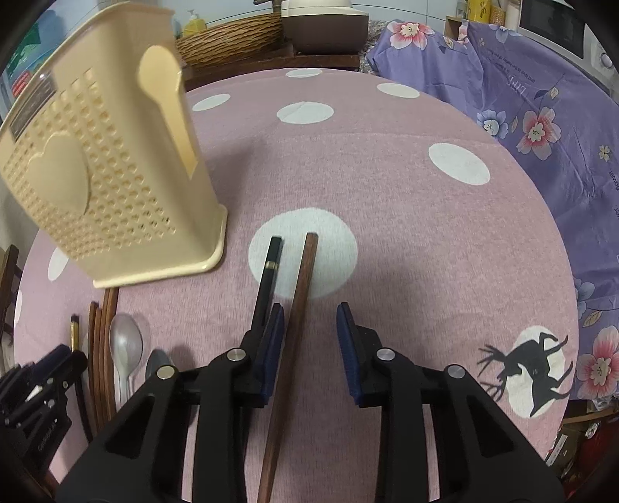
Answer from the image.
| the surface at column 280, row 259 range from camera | 15 centimeters |
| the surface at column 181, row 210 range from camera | 11 centimeters |
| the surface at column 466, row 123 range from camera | 24 centimeters |
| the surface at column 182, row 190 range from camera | 11 centimeters |
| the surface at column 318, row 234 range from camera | 16 centimeters |
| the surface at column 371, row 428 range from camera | 9 centimeters |
